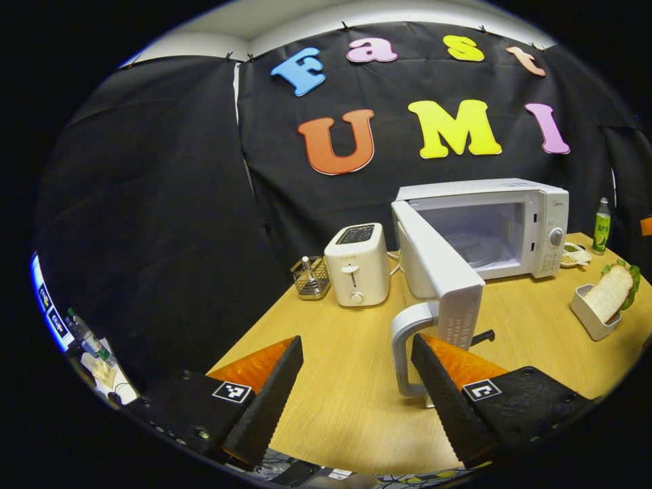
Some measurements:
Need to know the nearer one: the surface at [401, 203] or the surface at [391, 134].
the surface at [401, 203]
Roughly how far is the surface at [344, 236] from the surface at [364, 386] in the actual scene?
374 millimeters
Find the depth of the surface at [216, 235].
715 millimeters
